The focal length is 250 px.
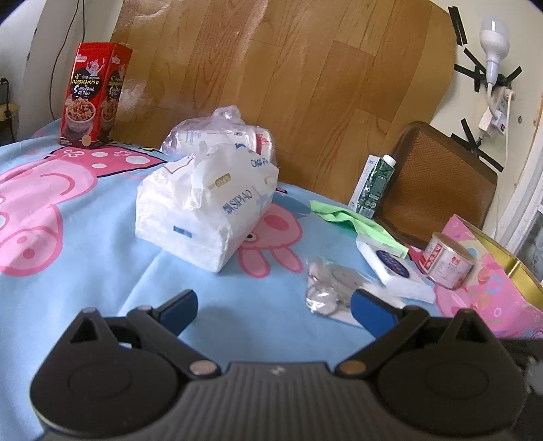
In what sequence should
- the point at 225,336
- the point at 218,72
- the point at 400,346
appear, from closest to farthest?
1. the point at 400,346
2. the point at 225,336
3. the point at 218,72

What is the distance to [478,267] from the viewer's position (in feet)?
0.960

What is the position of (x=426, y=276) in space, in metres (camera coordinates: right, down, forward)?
(0.201, 0.058, 0.297)

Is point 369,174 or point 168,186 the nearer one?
point 168,186

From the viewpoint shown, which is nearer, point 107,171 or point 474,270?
point 107,171

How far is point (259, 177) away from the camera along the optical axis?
233 mm

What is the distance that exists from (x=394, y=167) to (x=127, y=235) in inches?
18.72

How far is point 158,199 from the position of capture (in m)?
0.163

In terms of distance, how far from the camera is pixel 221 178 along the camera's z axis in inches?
7.22

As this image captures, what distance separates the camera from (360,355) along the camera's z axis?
64mm

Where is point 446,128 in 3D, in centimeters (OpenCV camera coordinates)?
(36.7, -23.0, 42.8)

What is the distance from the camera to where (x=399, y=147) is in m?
0.442

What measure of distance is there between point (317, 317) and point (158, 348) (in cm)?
13.1

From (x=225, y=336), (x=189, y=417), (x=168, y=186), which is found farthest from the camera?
(x=168, y=186)

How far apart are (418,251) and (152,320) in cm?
38.2

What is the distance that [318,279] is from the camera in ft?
0.689

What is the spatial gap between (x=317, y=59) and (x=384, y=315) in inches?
17.69

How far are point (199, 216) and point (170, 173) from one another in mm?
38

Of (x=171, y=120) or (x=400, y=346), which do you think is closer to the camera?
(x=400, y=346)

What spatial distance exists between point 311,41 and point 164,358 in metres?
0.496

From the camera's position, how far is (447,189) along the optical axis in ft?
1.533

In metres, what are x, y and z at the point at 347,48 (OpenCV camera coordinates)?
(0.127, -0.339, 0.359)

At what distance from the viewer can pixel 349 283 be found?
21.7cm
